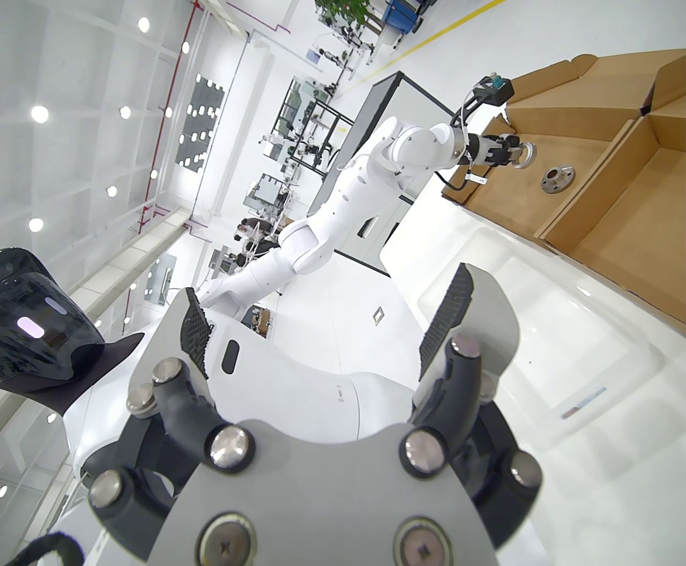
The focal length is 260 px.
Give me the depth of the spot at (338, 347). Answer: 3.19 meters
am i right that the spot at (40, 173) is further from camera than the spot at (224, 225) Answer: no
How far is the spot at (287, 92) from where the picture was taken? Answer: 5.12 meters
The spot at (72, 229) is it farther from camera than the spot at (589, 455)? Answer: yes
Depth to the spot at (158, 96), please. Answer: 4.45 meters
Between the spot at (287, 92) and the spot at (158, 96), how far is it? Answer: 2.36 meters
